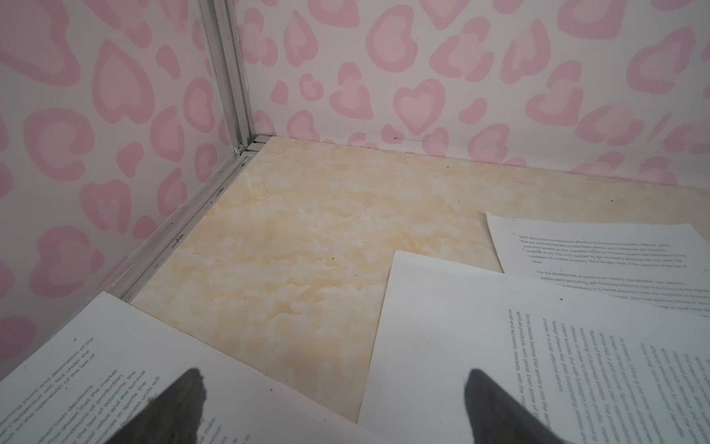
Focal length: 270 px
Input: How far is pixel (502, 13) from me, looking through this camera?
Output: Approx. 0.347 m.
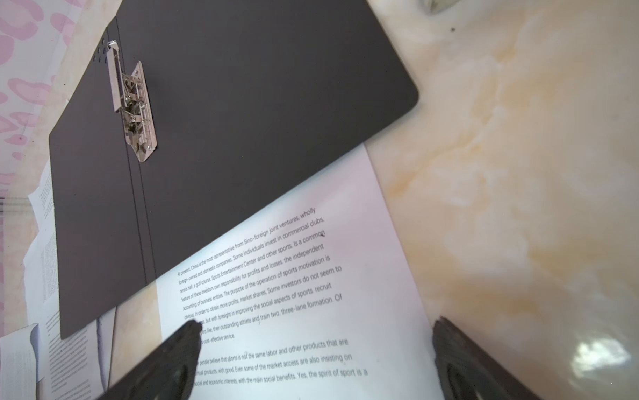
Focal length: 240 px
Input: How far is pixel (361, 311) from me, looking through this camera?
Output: Approx. 0.113 m.
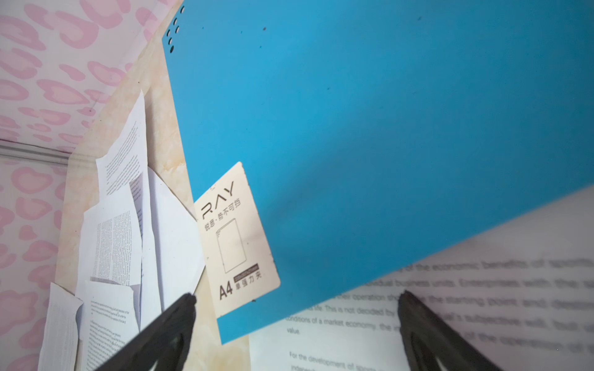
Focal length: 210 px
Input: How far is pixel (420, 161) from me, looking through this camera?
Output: Approx. 0.088 m.
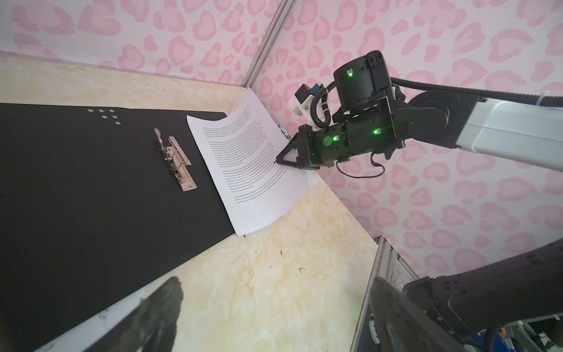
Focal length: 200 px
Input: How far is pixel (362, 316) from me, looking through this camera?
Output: Approx. 0.403 m.
